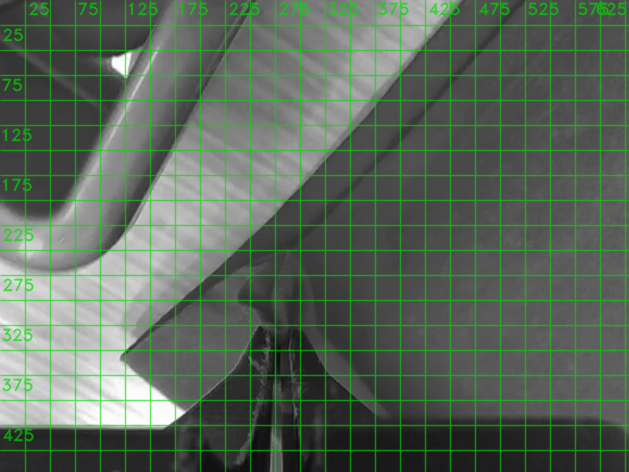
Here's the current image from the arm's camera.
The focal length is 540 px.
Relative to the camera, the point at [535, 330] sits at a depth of 20 centimeters.
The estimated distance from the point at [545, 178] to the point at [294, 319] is 10 centimeters.
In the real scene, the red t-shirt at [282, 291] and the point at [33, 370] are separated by 13 centimeters, point to point.
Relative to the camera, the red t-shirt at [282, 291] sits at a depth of 16 centimeters.
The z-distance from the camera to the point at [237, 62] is 18 centimeters.
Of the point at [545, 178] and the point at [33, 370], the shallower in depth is the point at [545, 178].
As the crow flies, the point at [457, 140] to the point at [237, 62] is 8 centimeters.
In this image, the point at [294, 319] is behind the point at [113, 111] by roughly 5 centimeters.
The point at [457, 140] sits 18 centimeters from the camera.
